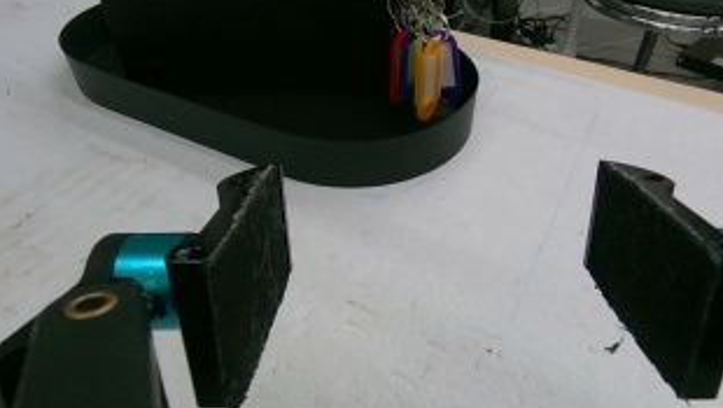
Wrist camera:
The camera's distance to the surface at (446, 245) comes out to 241 mm.
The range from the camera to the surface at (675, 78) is 1748 mm.
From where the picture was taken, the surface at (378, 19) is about 318 mm away.
